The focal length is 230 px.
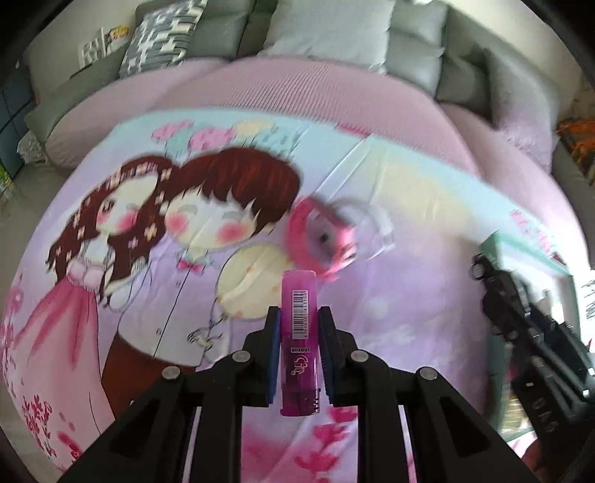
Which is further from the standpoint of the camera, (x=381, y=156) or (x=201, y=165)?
(x=381, y=156)

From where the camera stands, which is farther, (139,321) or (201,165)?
(201,165)

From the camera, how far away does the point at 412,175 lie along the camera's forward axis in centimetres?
25.1

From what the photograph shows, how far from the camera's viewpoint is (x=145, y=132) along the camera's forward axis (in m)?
0.27

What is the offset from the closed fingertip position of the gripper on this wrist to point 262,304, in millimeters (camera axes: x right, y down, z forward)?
(-25, 2, 38)

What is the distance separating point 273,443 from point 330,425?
0.04 meters

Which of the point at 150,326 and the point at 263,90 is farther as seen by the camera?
the point at 263,90

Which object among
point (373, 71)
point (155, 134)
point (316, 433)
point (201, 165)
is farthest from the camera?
point (373, 71)

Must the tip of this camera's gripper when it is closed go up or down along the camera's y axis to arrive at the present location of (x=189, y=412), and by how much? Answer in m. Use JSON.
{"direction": "down", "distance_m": 0.021}

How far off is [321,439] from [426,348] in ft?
0.36

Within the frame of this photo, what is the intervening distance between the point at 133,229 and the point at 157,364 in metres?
0.13

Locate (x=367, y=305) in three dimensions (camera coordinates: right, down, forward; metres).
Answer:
(0.056, 0.040, 0.172)

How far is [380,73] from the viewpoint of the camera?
1.646 feet

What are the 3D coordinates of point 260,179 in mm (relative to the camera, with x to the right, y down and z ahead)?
(-36, -79, 223)

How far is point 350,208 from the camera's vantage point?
0.549ft

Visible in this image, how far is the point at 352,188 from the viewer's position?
227 millimetres

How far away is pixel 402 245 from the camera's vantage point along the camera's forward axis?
0.20m

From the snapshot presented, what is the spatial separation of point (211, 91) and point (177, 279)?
43.2 centimetres

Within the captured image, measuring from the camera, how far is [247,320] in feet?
0.53

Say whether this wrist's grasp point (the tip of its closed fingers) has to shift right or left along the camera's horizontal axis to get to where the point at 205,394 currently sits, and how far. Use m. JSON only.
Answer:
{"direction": "left", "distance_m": 0.028}

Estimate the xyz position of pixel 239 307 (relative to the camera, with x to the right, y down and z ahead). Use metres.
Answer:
(-0.043, 0.039, 0.166)

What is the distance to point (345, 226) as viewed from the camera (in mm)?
155

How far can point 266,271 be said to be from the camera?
0.18m

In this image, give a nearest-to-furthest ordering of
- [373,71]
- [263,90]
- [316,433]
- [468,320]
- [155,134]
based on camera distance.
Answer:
[316,433], [468,320], [155,134], [263,90], [373,71]

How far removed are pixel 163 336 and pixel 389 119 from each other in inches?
18.30

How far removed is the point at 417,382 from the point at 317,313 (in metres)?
0.06

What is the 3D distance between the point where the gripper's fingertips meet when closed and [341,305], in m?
0.05
